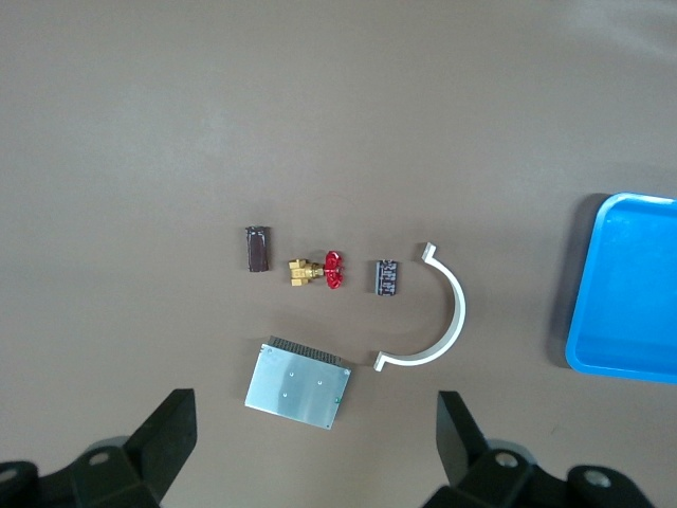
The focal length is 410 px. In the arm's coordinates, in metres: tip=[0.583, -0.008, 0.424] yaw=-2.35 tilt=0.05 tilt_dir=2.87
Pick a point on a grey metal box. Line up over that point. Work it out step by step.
Grey metal box: pixel (297, 381)
Spot straight below the gripper: (328, 268)
Error right in the image ≈ -0.046 m
Error up in the image ≈ -0.162 m
Image right, in the arm's axes = (cos(yaw), sin(yaw)) = (cos(-2.35), sin(-2.35)) = (-0.703, -0.711)
Image up, in the arm's axes = (-sin(yaw), cos(yaw)) = (0.711, -0.703)
Move = error right × image right + error up × image up = -0.046 × (-0.703, -0.711) + (-0.162) × (0.711, -0.703) = (-0.083, 0.147) m
Goal = tip + move = (0.583, -0.008) + (-0.083, 0.147) = (0.500, 0.139) m
Length of the move = √((-0.083)² + 0.147²) = 0.169 m
Lined up before the move (within 0.02 m)? 0.169 ≥ 0.02, so no
